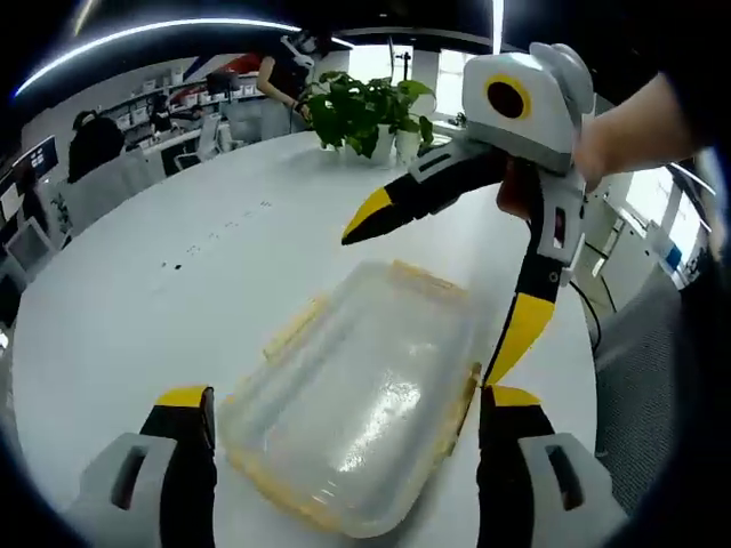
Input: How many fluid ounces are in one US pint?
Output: 16 fluid ounces
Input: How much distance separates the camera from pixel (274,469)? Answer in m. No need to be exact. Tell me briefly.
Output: The depth of pixel (274,469) is 0.13 metres.
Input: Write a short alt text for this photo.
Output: Wide-angle view of an office with a clear plastic container on a white table and yellow-tipped grippers around it.
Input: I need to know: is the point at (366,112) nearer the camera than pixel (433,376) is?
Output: no
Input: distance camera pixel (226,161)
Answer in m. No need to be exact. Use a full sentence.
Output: From where the picture was taken, pixel (226,161) is about 0.70 metres away.
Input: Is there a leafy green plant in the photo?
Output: Yes, there is a leafy green plant toward the back of the white table.
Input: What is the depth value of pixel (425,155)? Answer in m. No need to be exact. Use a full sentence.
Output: As far as I can tell, pixel (425,155) is 0.17 metres from the camera.
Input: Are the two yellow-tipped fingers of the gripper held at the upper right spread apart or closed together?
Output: They are spread apart.
